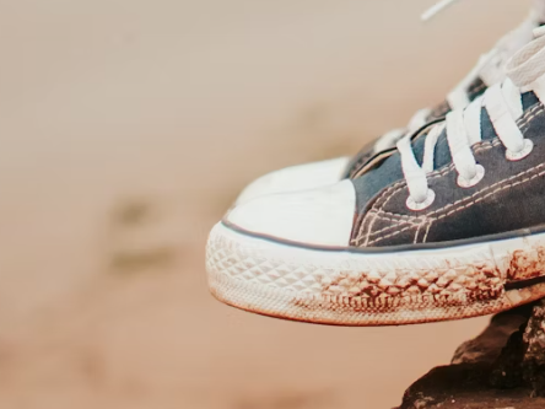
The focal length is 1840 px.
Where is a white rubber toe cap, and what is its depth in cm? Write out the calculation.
Location: (301, 216)
Edge pixels: (225, 220), (352, 213)
Apparent size = √((352 − 225)² + (220 − 213)²) = 127 px
Actual size ≈ 4.3 cm
Distance from the camera = focal length × actual size / apparent size = 1840 × 4.3 / 127 = 62.3 cm
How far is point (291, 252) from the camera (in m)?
0.616
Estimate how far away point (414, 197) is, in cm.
62.8
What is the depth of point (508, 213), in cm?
62.4
